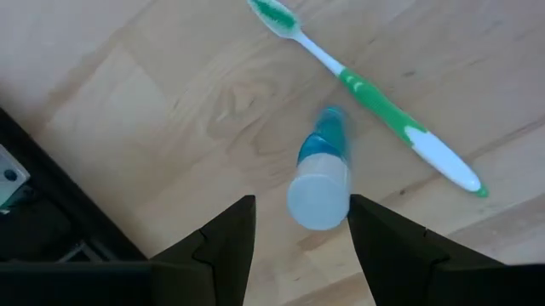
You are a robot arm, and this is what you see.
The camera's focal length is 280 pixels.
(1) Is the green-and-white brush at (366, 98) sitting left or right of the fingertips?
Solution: Right
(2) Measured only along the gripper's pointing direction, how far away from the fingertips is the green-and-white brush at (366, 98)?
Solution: 6.3 centimetres
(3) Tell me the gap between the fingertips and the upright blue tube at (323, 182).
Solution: 2.1 centimetres
